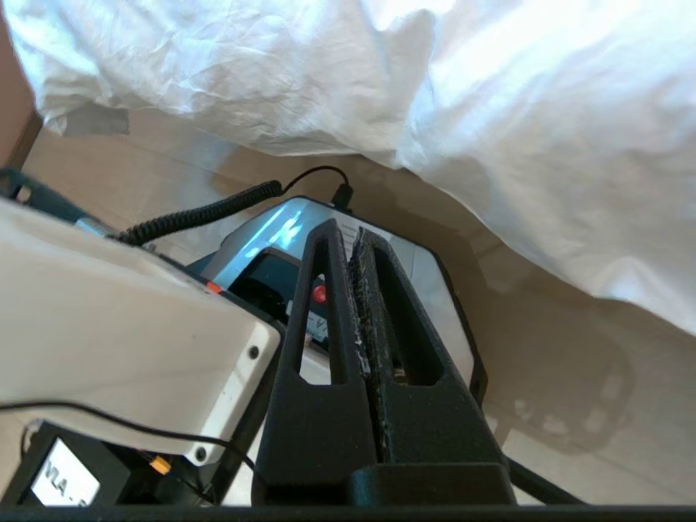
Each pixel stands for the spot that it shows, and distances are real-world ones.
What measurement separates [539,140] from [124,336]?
29.1 centimetres

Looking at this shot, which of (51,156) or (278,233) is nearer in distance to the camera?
(278,233)

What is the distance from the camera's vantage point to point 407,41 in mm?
335

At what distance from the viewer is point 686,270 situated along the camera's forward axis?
1.172 ft

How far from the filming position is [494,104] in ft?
1.027

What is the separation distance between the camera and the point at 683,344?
0.736m

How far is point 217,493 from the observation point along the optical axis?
397 millimetres

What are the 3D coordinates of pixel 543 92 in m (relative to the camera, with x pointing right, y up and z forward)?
(0.118, 0.103, 0.293)

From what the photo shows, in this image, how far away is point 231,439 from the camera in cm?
39.0

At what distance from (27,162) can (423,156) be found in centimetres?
158.3

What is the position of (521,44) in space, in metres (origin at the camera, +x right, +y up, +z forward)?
(0.105, 0.132, 0.294)

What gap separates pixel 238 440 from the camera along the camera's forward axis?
0.393 metres

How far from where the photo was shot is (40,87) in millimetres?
668

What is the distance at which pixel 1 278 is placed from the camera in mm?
210

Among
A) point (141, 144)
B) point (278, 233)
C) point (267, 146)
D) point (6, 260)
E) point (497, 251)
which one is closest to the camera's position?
point (6, 260)

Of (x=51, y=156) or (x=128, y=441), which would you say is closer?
(x=128, y=441)

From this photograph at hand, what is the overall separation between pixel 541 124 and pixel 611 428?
2.054 ft

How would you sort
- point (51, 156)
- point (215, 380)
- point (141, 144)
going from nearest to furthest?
point (215, 380), point (141, 144), point (51, 156)

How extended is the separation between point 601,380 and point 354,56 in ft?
2.149

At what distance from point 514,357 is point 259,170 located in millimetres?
667

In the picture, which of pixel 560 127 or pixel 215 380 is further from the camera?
pixel 215 380

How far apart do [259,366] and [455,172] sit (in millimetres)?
226

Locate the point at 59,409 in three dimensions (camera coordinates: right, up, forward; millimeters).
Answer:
(-165, -85, 255)
